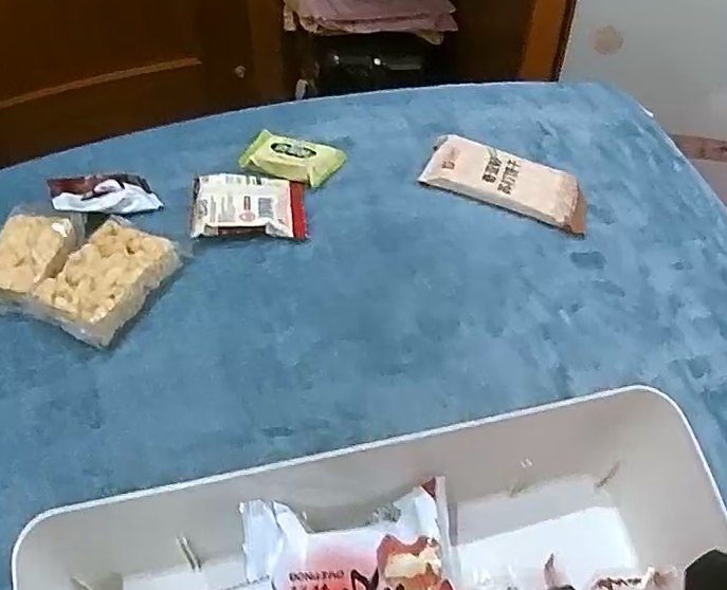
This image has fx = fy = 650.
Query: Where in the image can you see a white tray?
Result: (691, 449)
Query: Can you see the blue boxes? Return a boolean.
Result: False
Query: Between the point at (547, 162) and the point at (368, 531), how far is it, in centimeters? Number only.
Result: 38.6
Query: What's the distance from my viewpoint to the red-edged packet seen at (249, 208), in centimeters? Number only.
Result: 46.3
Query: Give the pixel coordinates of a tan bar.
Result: (503, 182)
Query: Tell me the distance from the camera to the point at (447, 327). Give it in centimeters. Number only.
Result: 42.1
